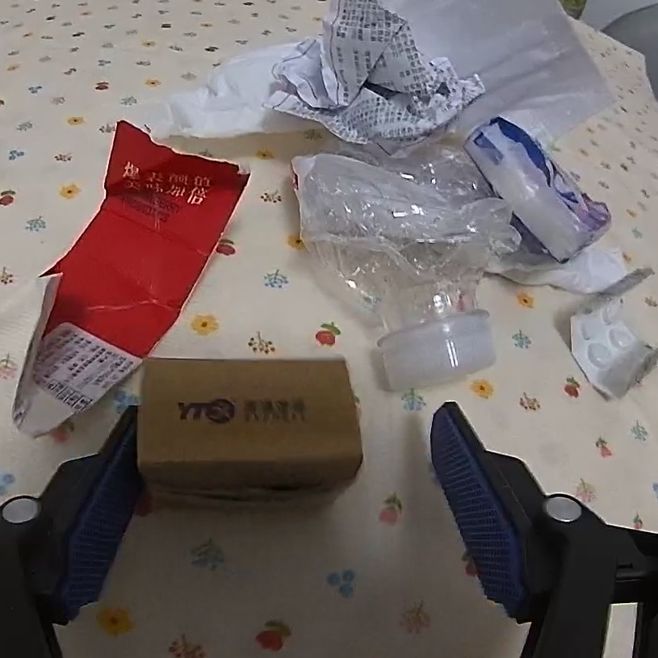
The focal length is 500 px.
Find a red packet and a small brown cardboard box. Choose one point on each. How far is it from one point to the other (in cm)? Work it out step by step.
Red packet: pixel (135, 266), depth: about 15.3 cm
Small brown cardboard box: pixel (242, 433), depth: about 9.6 cm
Difference in the image plane: about 5.3 cm
Depth difference = 15.3 - 9.6 = 5.7 cm
Straight-line distance = sqrt(difference in the image plane^2 + depth difference^2) = sqrt(5.3^2 + 5.7^2) = 7.8 cm
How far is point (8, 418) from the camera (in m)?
0.117
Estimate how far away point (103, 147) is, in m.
0.193
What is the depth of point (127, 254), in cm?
15.5
